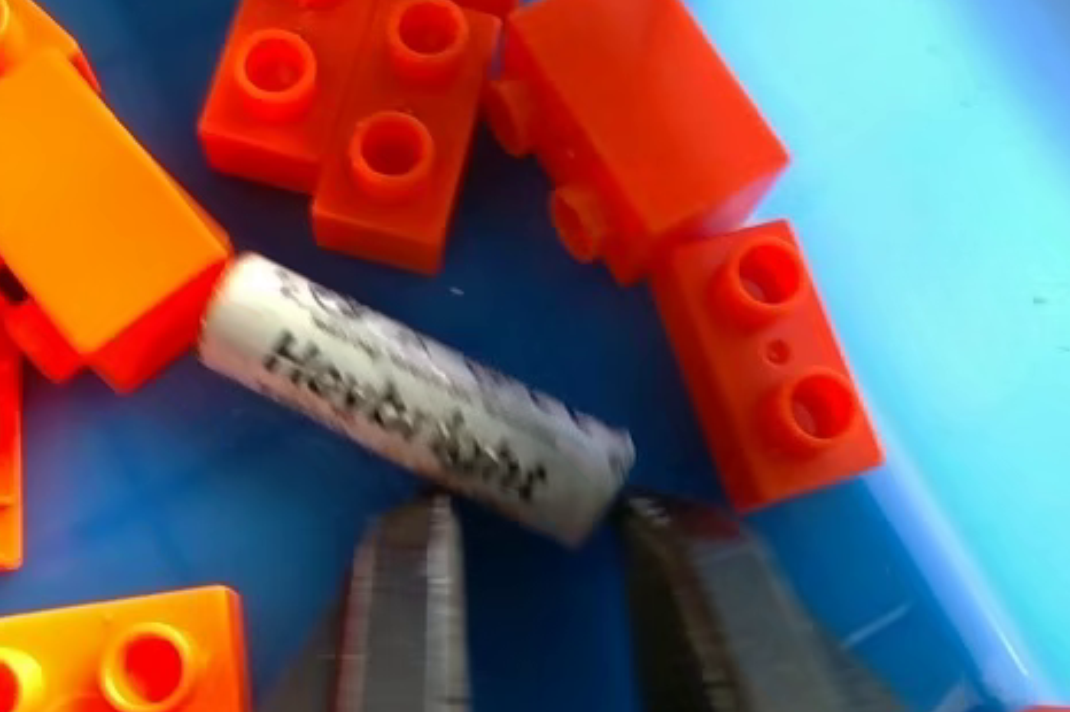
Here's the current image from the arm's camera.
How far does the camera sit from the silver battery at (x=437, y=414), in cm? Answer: I'd say 9.4 centimeters.
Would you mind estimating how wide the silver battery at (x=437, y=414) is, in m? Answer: Close to 0.013 meters.
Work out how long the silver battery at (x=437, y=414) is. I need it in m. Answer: About 0.046 meters.
